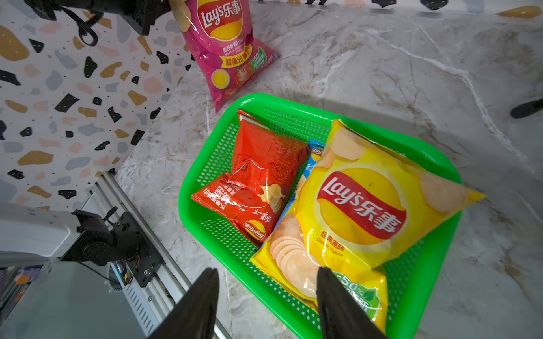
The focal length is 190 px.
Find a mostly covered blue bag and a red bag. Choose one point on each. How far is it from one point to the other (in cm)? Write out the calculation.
Mostly covered blue bag: at (315, 149), depth ≈ 32.5 cm
Red bag: at (258, 182), depth ≈ 32.7 cm
Gap across the image ≈ 11.0 cm
Depth gap = 32.7 − 32.5 = 0.2 cm
Total distance = √(gap across the image² + depth gap²) = √(11.0² + 0.2²) = 11.0 cm
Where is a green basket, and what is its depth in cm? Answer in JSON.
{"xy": [184, 223], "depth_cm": 32.9}
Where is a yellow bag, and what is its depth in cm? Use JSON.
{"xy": [361, 205], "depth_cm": 19.1}
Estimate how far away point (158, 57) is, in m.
0.630
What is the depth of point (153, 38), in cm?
59.8
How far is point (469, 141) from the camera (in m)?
0.302
